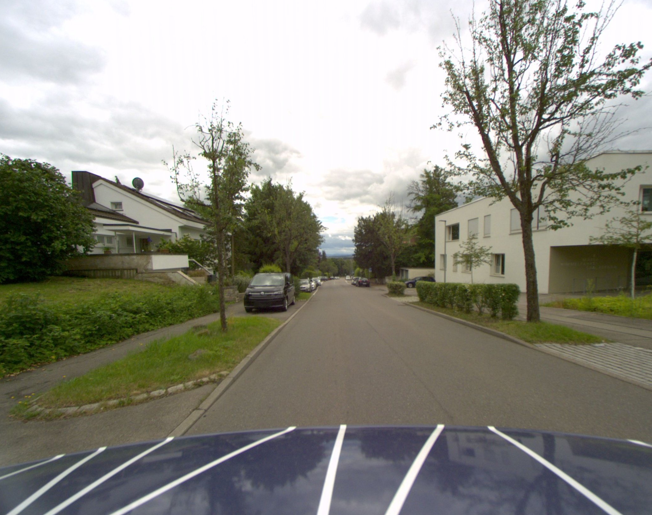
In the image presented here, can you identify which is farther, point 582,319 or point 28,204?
point 28,204

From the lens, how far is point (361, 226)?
4695 centimetres

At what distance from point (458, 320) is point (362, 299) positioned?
1110 centimetres

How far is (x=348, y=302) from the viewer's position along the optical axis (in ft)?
60.1

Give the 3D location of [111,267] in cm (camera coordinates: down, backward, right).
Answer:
(59, -1540, -1081)

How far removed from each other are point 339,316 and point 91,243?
1107cm

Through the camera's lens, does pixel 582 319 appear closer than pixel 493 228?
Yes

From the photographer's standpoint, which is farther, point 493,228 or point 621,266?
point 493,228

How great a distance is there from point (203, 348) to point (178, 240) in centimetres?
1936

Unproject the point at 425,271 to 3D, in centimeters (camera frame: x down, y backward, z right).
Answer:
(206, -4141, 1471)

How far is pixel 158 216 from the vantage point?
23.0 m

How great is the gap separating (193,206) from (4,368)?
442 centimetres

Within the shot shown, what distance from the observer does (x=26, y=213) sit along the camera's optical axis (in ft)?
37.2

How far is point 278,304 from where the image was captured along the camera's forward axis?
506 inches

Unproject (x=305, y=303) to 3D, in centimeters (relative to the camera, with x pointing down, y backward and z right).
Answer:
(302, -1880, -125)

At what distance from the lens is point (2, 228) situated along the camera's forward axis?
1124cm

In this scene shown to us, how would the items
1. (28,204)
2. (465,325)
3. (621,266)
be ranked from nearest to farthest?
(465,325) < (28,204) < (621,266)

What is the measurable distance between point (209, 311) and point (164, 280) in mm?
3583

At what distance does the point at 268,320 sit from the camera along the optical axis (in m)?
10.4

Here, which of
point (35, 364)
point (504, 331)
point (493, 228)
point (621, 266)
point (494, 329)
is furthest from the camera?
point (493, 228)

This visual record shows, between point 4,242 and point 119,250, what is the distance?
10186mm

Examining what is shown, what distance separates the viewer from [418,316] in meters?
11.6

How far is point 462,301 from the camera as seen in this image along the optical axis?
1029 cm
